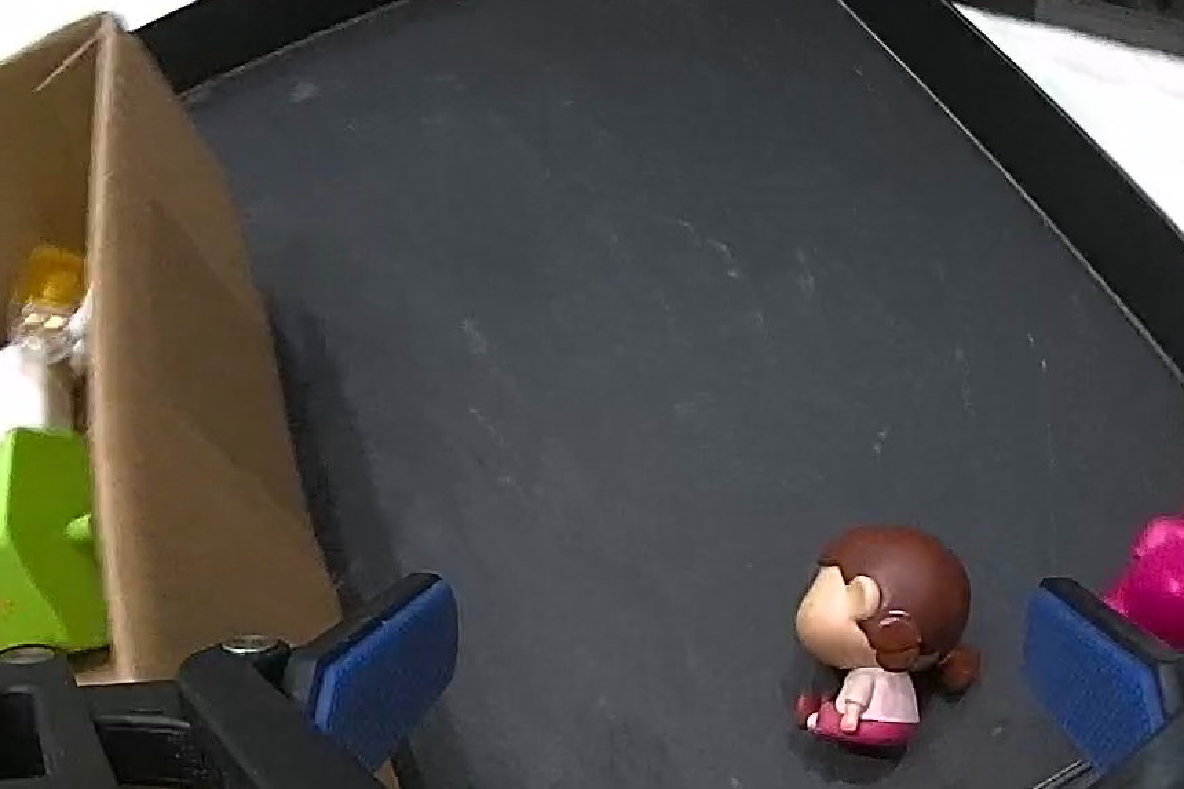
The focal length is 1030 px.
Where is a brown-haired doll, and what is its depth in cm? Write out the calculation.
Pixel: (887, 598)
Edges: (799, 638), (960, 638)
Apparent size = 960 - 799 = 161 px
Actual size ~ 2.9 cm
Depth = focal length * actual size / apparent size = 1030 * 2.9 / 161 = 18.6 cm
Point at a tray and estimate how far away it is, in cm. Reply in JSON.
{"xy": [665, 249], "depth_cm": 26.5}
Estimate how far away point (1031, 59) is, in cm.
29.7
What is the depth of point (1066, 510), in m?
0.21
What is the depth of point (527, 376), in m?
0.24
